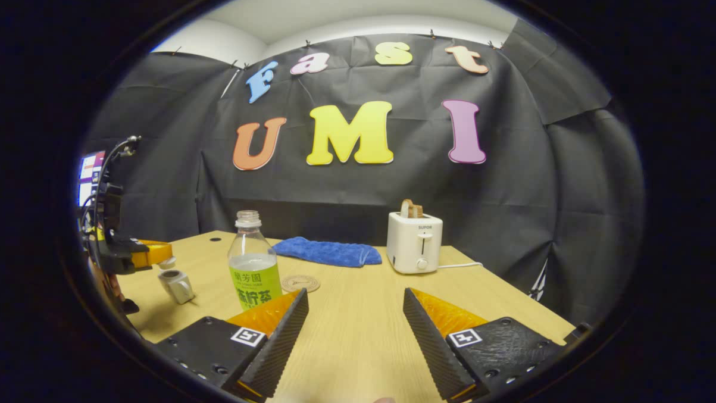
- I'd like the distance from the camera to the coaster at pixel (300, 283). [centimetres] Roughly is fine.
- 40 cm.
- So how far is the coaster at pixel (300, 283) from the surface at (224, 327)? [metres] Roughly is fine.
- 0.38 m.
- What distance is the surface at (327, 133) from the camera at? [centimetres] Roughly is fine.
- 77 cm.
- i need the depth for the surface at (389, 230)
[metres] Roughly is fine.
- 0.62 m.
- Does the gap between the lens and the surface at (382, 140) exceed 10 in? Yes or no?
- Yes.
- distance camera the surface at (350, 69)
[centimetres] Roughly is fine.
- 77 cm.
